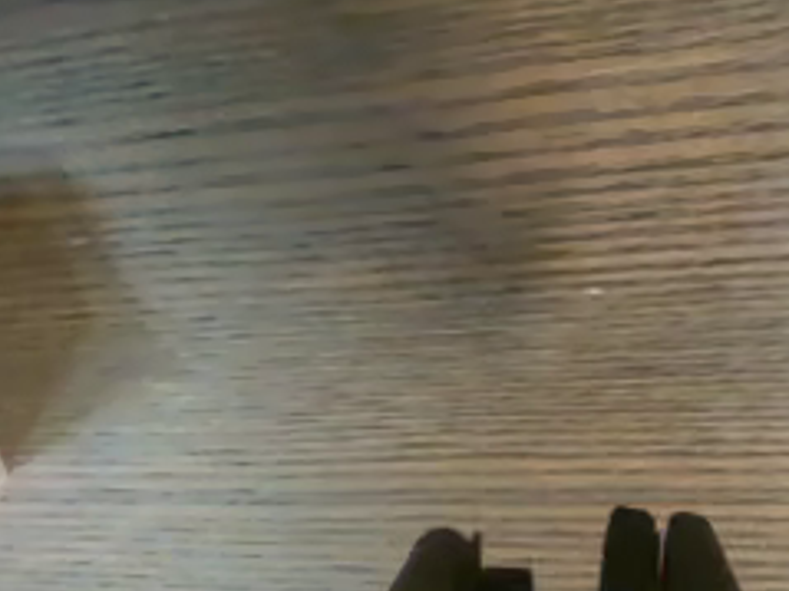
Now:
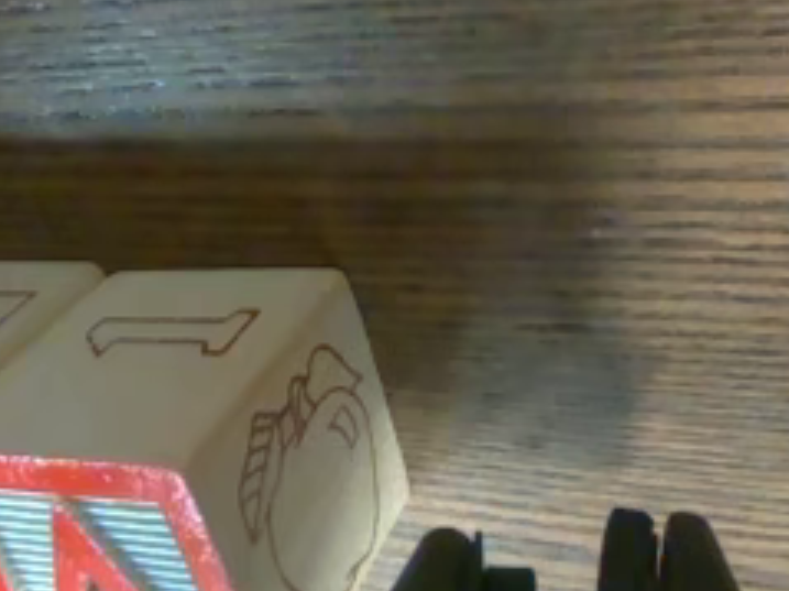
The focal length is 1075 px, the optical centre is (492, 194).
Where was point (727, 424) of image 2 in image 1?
[215, 382]
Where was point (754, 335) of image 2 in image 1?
[208, 310]
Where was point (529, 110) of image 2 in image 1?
[9, 158]
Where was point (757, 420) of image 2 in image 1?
[233, 376]
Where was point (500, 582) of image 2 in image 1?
on the gripper
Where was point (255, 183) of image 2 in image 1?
out of view
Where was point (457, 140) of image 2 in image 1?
out of view
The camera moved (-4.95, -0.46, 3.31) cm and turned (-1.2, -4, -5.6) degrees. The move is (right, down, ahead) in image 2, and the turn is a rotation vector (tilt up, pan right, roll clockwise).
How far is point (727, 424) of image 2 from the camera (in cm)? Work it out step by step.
Same point in image 1: (215, 382)
Lens distortion: small
With the camera's turn undone = (215, 382) rotated by (1.2, 4, 5.6) degrees = (279, 332)
Parallax in x = 279 - 727 = -448 px
Pixels from centre = 279 - 492 = -213 px
Depth = (focal length * move right - pixels from centre * move ahead) / parallax = (1075 * (-4.95) - (-213) * 3.31) / (-448) = (-5321.25 - (-705.03)) / (-448) = -4616.22 / (-448) = 10.3 cm
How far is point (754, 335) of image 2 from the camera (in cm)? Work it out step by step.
Same point in image 1: (208, 310)
Lens distortion: small
With the camera's turn undone = (208, 310) rotated by (1.2, 4, 5.6) degrees = (279, 262)
Parallax in x = 279 - 754 = -475 px
Pixels from centre = 279 - 492 = -213 px
Depth = (focal length * move right - pixels from centre * move ahead) / parallax = (1075 * (-4.95) - (-213) * 3.31) / (-475) = (-5321.25 - (-705.03)) / (-475) = -4616.22 / (-475) = 9.7 cm
